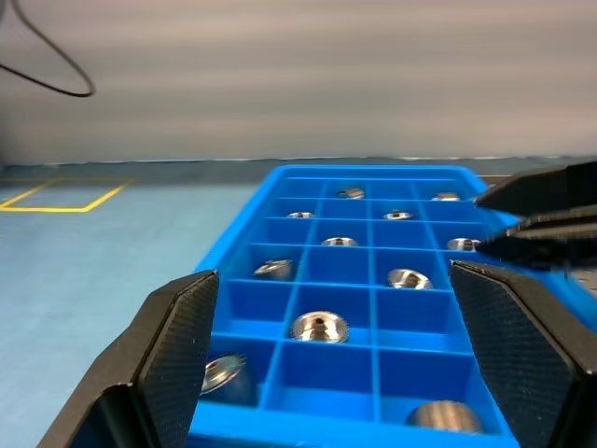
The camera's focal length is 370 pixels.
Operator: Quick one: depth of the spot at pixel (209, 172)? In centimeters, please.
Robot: around 69.8 cm
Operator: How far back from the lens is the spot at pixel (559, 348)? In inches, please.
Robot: around 2.5 in
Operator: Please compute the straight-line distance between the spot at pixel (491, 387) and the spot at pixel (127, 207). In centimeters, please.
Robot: around 57.0 cm
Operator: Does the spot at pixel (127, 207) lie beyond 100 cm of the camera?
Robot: no
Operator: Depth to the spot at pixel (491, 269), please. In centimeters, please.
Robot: around 8.8 cm
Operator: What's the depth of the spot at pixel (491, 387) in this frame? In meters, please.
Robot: around 0.086 m
